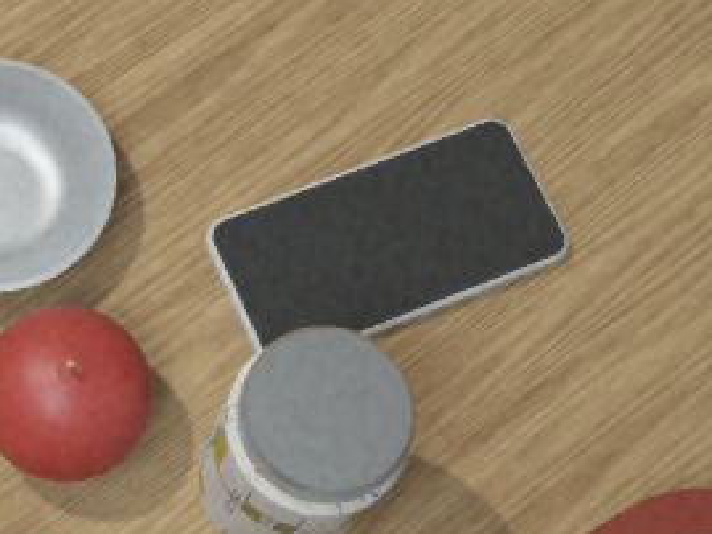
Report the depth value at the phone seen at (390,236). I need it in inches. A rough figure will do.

32 in.

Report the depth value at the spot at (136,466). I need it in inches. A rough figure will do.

30 in.

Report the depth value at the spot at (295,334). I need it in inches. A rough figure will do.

26 in.

